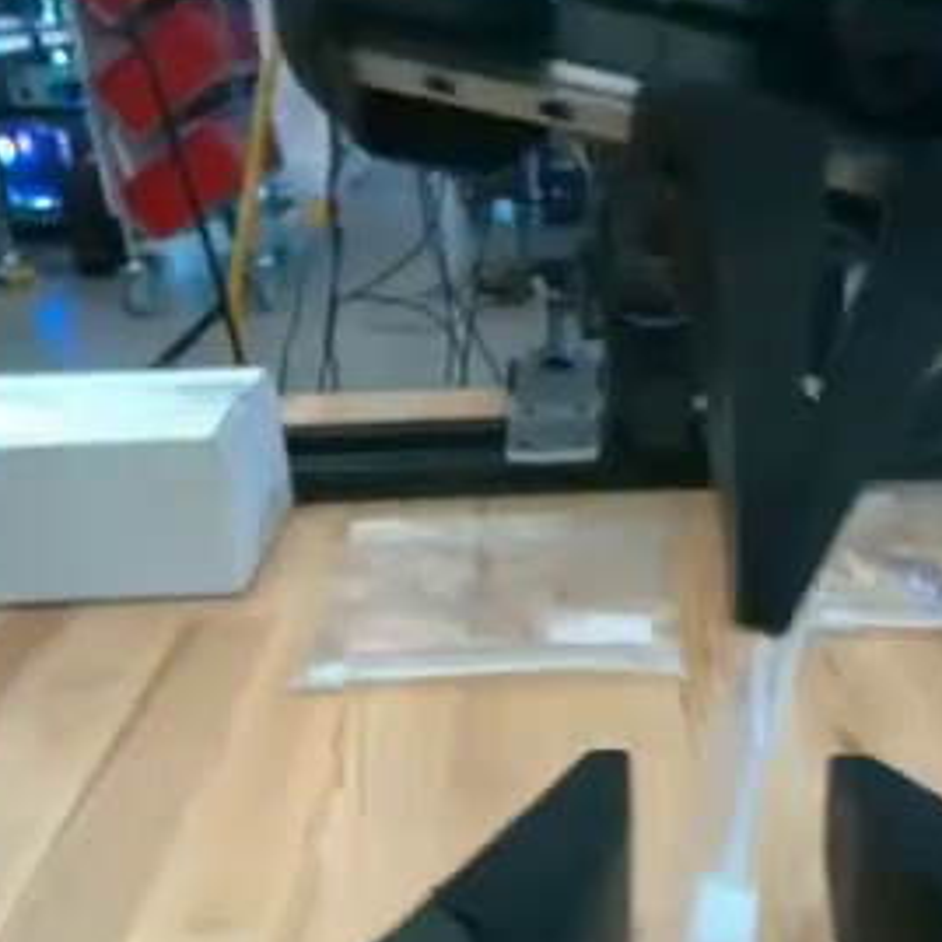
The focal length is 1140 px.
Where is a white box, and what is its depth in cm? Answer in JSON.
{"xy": [75, 485], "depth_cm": 49.8}
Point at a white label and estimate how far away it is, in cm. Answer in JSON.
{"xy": [597, 625], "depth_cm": 49.9}
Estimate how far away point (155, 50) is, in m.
3.11
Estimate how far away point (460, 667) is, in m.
0.47
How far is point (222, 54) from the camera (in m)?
3.16
